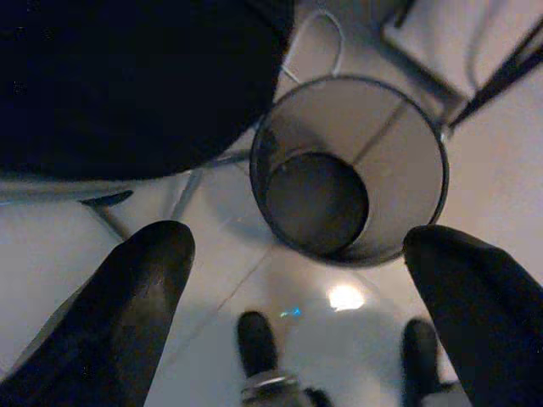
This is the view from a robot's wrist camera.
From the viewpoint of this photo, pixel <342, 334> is 0.66 meters away.
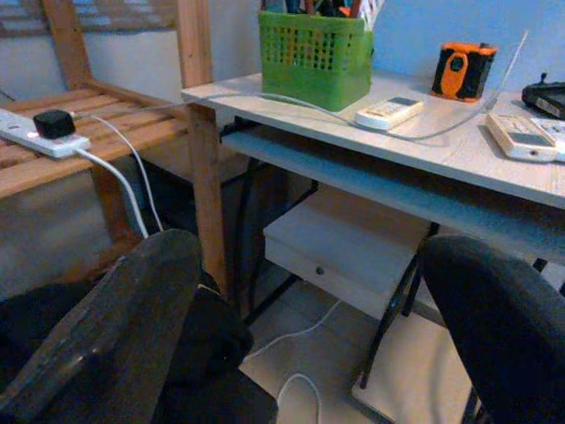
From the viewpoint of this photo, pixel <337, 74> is 0.50 meters away.
